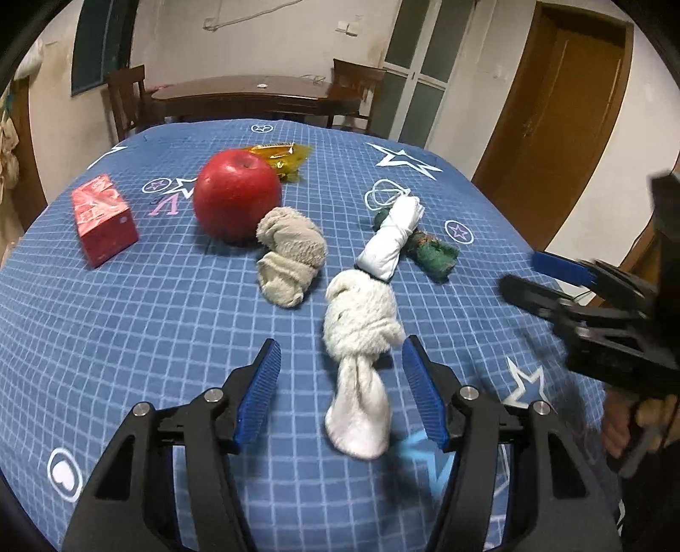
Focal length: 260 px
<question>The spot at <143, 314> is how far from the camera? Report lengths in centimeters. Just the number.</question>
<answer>14.3</answer>
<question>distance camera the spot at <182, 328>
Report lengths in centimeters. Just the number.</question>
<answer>14.5</answer>
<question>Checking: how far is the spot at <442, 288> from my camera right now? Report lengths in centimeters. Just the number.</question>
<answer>22.0</answer>
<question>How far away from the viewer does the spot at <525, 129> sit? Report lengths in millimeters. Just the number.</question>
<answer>1394</answer>
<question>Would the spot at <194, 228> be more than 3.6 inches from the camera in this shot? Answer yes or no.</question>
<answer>yes</answer>
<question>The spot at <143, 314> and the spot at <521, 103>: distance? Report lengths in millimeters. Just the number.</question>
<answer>2299</answer>
